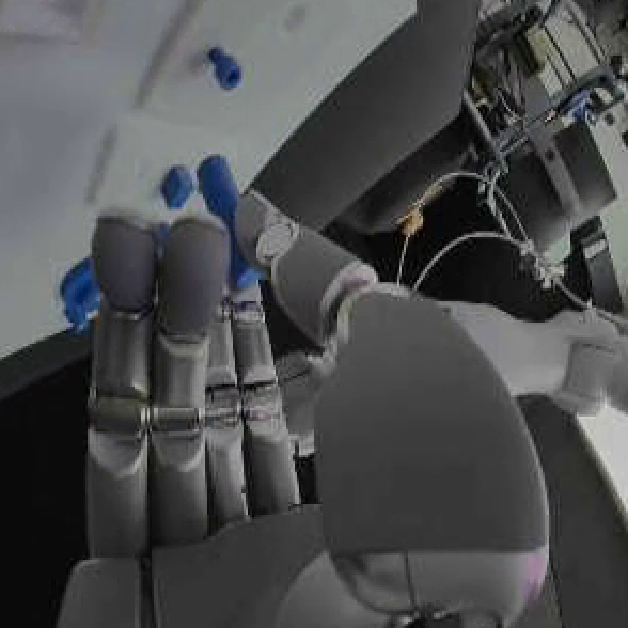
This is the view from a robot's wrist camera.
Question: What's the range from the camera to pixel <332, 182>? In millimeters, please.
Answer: Somewhere near 461 millimeters.

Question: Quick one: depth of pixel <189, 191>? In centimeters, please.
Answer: Approximately 18.3 centimeters.

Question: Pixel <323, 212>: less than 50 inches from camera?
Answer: Yes

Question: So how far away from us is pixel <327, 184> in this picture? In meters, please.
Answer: Looks like 0.458 meters.

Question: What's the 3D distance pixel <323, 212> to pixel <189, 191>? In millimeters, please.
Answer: They're about 421 millimeters apart.

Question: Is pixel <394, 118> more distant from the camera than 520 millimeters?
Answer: No

